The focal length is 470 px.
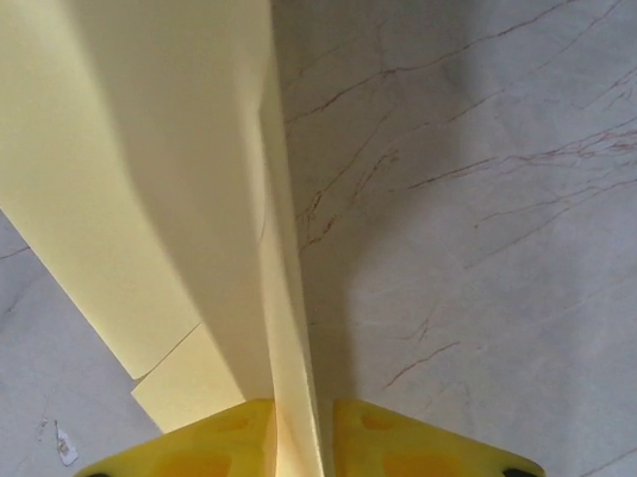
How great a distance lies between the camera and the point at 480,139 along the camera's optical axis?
0.095 m

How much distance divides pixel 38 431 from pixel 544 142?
0.138m

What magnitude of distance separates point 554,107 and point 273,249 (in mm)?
63

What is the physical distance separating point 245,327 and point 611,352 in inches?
2.99

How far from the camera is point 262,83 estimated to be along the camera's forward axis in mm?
101

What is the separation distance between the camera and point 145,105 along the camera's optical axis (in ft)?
0.346

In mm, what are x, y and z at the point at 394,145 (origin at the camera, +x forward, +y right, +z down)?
(98, 16, -19)

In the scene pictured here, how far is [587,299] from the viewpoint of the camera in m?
0.094

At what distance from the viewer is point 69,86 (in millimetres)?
108

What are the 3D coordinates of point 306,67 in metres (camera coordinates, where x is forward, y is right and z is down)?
(0.099, -0.003, -0.036)

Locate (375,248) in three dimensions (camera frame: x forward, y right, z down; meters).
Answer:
(0.100, 0.012, 0.002)

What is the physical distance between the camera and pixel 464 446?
0.070 m

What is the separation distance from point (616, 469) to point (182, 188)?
0.109 metres

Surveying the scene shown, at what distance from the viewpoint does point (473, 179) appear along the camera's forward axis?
0.096 meters

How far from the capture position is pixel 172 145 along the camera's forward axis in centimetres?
10.5

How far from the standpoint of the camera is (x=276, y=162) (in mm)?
102

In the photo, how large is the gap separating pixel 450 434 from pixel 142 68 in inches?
3.85
